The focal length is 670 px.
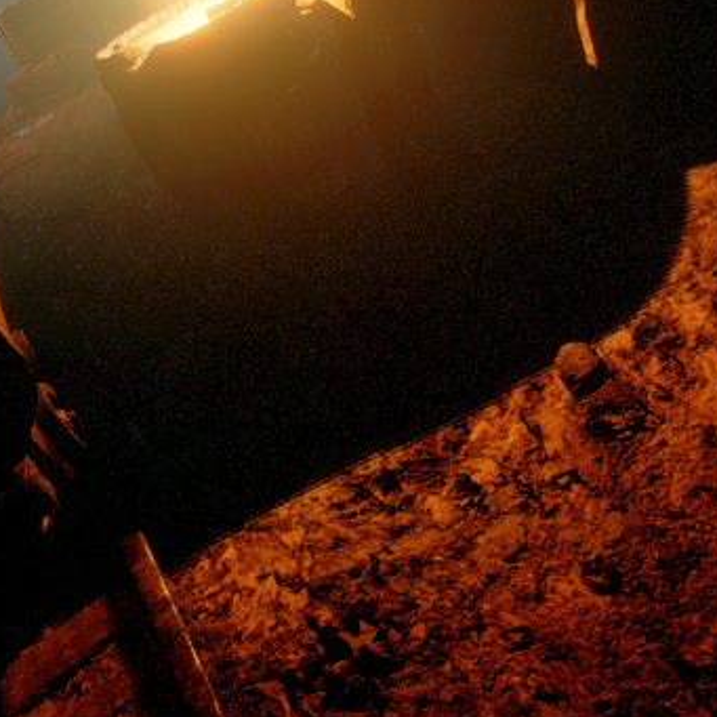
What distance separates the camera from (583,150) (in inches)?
120

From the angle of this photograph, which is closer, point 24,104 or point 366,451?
point 366,451

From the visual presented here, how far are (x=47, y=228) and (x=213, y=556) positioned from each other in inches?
147

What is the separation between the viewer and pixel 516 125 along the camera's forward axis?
11.4 feet

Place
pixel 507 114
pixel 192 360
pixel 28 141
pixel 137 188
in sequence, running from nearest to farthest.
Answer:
pixel 192 360 < pixel 507 114 < pixel 137 188 < pixel 28 141

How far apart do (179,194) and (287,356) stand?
59.1 inches

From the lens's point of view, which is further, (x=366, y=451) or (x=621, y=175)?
(x=621, y=175)

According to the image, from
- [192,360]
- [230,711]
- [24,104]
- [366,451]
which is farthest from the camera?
[24,104]

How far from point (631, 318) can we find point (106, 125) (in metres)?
6.00

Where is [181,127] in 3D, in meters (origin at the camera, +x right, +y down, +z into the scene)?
(-0.88, -1.13, 3.33)

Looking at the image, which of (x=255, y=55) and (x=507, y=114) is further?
(x=507, y=114)

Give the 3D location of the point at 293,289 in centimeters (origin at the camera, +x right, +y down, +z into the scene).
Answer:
(-32, -33, 324)

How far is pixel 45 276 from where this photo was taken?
4233 mm

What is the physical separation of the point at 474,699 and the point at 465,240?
6.26ft

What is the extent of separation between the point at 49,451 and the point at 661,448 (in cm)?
187

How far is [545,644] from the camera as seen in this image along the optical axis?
1449 mm

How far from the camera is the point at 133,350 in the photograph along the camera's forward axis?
3.38 m

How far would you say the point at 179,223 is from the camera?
3.96 m

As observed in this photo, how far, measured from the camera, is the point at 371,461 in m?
1.98

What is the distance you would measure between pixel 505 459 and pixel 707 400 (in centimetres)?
54

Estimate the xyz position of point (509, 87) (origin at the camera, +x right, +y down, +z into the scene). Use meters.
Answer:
(0.78, -1.42, 3.69)

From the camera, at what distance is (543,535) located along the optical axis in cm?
163

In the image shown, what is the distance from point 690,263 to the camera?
2282mm
